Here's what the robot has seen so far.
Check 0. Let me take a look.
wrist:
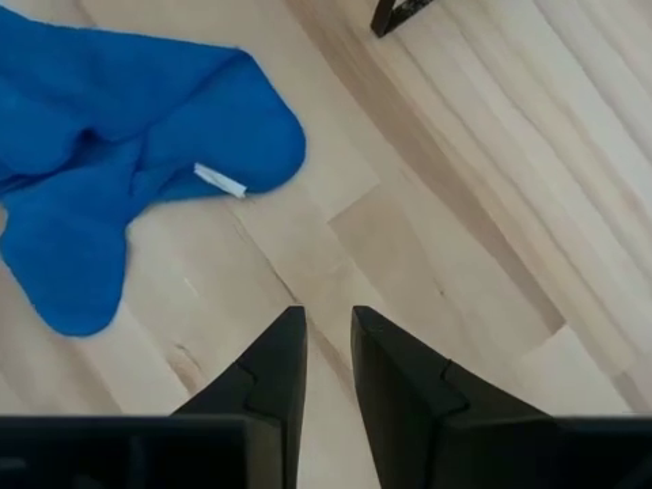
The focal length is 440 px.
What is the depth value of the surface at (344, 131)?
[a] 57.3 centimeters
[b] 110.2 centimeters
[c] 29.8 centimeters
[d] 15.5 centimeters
[c]
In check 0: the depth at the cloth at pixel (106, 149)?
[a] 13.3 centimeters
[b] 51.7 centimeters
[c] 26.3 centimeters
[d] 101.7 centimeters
[c]
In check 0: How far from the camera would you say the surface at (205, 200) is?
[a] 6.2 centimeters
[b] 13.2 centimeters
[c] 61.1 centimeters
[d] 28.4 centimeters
[d]
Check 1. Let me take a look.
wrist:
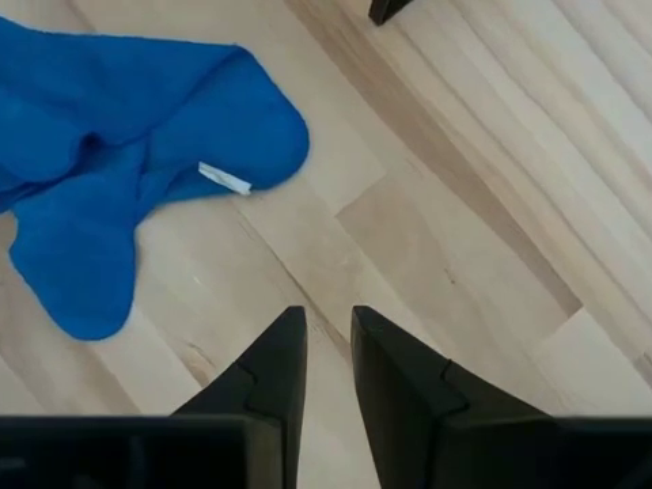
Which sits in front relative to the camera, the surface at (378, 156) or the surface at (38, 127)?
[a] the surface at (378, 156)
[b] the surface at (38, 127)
[b]
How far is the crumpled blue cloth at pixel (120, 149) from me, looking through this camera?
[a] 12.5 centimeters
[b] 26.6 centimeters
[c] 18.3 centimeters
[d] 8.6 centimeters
[b]
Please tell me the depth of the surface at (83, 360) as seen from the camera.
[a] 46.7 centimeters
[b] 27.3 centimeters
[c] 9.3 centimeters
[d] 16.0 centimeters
[b]
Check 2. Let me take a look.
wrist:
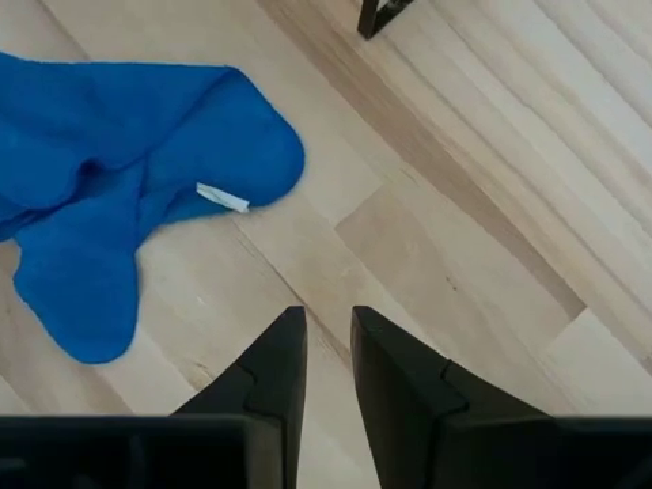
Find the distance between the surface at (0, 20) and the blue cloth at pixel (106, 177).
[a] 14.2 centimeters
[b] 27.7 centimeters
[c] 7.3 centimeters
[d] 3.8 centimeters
[a]
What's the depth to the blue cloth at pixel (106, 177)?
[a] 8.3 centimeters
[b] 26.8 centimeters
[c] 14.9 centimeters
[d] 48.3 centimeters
[b]
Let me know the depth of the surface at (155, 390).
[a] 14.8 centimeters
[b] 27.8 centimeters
[b]
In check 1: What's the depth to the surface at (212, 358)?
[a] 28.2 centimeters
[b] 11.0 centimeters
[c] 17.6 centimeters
[a]
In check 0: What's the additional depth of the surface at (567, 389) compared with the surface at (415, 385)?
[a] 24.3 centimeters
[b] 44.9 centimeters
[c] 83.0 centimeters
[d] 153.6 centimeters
[a]
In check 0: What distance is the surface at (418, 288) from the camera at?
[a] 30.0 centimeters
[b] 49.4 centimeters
[a]
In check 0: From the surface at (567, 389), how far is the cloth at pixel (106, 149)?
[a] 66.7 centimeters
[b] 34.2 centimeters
[b]
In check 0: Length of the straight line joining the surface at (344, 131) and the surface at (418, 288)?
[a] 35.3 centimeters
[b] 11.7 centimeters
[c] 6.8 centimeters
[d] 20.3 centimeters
[b]
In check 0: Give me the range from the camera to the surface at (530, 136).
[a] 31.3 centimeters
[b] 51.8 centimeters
[a]
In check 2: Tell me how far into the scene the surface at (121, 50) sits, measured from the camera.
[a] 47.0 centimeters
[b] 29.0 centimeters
[b]
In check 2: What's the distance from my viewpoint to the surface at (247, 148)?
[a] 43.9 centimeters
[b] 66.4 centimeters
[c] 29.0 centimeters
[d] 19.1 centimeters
[c]
